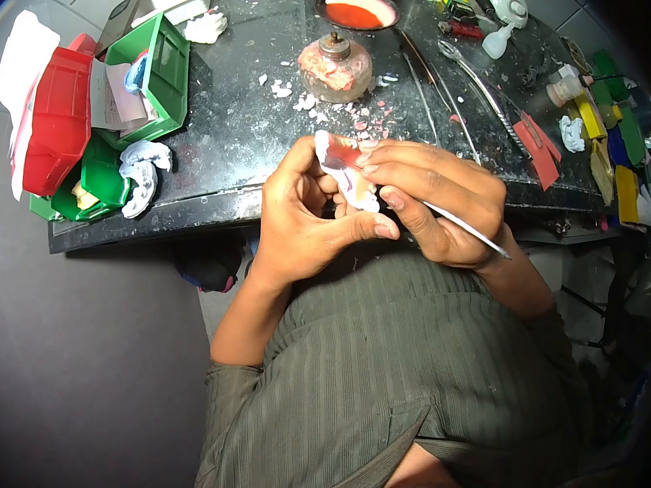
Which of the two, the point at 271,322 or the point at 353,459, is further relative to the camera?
the point at 271,322

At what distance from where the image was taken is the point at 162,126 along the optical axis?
0.221 metres

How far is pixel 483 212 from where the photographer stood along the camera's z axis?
0.441 feet

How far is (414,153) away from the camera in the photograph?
5.99 inches

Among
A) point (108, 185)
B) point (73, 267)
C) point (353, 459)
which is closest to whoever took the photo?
point (353, 459)

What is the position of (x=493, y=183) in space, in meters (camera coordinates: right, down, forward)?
(0.115, -0.042, 0.139)

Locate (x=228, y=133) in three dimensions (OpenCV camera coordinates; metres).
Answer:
(-0.109, -0.130, 0.253)

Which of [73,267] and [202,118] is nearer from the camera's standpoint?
[202,118]

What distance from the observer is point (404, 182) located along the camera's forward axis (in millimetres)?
151

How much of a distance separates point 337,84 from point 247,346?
32.1 cm

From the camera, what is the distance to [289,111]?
0.821ft

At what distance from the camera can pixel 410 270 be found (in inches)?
10.27

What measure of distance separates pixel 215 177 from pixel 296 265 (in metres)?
0.147

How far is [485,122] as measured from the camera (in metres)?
0.246

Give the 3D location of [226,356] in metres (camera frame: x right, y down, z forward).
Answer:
(-0.137, 0.157, 0.305)

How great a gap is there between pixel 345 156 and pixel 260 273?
0.130 metres

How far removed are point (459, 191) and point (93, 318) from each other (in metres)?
0.789

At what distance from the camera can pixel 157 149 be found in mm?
233

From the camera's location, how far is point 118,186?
0.781 feet

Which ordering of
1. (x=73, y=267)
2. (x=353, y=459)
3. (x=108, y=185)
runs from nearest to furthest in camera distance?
(x=353, y=459), (x=108, y=185), (x=73, y=267)

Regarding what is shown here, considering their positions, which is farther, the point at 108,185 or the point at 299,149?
the point at 108,185

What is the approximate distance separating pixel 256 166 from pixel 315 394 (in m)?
0.236

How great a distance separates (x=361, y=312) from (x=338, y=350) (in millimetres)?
46
